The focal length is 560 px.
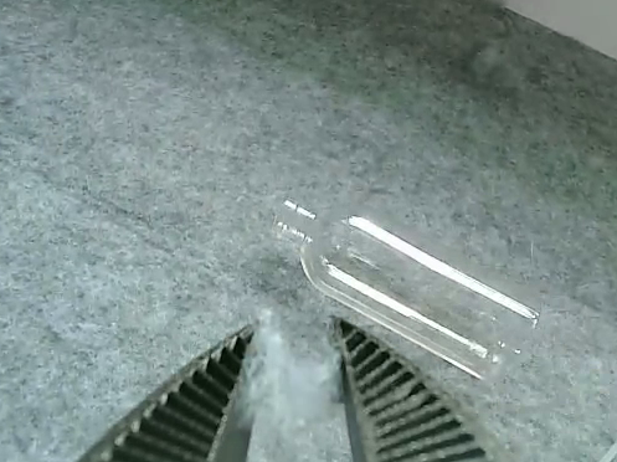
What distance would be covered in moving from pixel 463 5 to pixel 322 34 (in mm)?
119

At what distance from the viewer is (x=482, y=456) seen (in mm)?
83

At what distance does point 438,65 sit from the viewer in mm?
358

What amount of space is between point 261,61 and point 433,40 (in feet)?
0.398

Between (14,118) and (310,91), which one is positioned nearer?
(14,118)

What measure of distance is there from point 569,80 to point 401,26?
0.387ft

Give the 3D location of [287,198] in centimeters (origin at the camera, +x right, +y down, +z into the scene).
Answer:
(-1.0, -1.6, 27.3)

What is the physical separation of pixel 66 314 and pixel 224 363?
0.126 m

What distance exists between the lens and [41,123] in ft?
0.867

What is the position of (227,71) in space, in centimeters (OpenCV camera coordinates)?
(-4.4, -8.8, 31.2)

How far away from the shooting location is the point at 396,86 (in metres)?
0.338

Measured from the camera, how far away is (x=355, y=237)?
0.883 feet

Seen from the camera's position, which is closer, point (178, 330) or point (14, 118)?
point (178, 330)

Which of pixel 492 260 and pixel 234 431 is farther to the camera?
pixel 492 260

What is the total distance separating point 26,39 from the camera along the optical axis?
11.46 inches

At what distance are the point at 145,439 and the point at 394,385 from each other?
0.147 feet

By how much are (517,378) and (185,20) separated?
259mm

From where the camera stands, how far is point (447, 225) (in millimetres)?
287

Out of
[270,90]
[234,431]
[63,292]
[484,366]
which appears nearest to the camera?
[234,431]

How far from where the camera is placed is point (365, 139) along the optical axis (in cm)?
30.8

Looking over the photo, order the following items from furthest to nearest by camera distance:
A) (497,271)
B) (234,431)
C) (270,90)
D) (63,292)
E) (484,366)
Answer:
(270,90), (497,271), (484,366), (63,292), (234,431)

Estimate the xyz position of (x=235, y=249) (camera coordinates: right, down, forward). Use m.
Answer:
(-0.033, 0.008, 0.250)

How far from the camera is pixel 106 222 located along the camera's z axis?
0.243 m
